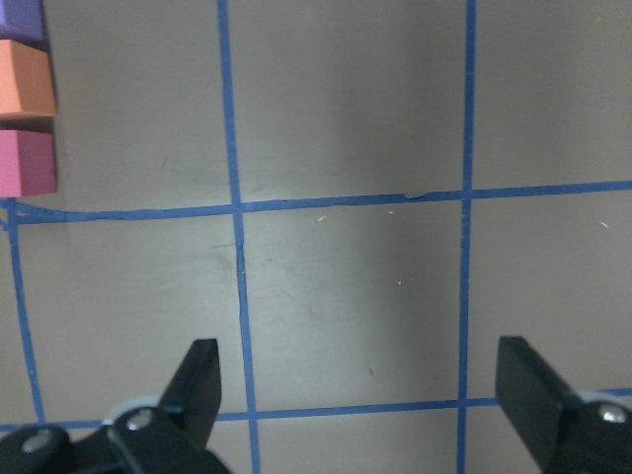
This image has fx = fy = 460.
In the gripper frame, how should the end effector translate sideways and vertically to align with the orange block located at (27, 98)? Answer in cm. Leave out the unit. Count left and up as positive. [28.5, 10.7]
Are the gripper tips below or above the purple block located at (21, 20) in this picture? below
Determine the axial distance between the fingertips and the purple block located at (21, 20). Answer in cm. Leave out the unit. 29.0
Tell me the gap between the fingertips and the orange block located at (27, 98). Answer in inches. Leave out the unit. 16.2
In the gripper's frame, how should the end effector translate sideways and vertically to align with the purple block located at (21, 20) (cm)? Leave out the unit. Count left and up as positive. [29.1, 17.6]
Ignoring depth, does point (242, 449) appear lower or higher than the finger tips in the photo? lower
